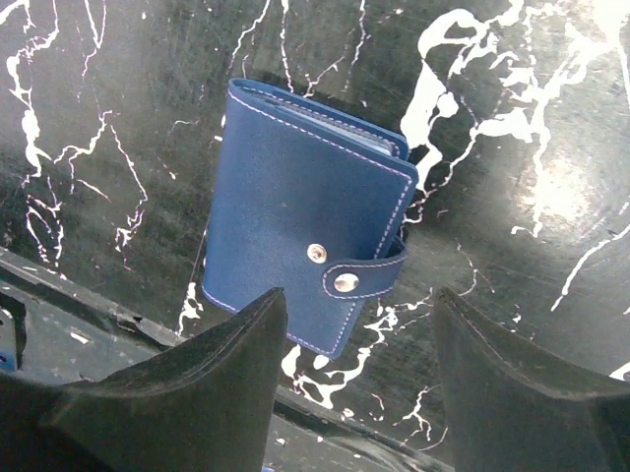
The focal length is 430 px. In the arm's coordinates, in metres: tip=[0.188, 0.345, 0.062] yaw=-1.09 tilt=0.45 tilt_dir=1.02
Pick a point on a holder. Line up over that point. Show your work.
Holder: pixel (305, 221)
Going straight down, the gripper lands at: (352, 267)
Gap right in the picture: about -0.022 m
Gap up in the picture: about 0.012 m
Picture right, in the arm's axes = (cos(yaw), sin(yaw)) = (cos(-1.09), sin(-1.09)) = (0.462, -0.887)
Picture up, in the arm's axes = (-sin(yaw), cos(yaw)) = (0.887, 0.462)
Move = gap right * picture right + gap up * picture up = -0.022 * (0.462, -0.887) + 0.012 * (0.887, 0.462) = (0.000, 0.025) m
Goal = tip + move = (0.188, 0.345) + (0.000, 0.025) = (0.188, 0.370) m
Length of the move = sqrt(0.000^2 + 0.025^2) = 0.025 m
Already lined up (within 0.02 m)? 0.025 >= 0.02, so no
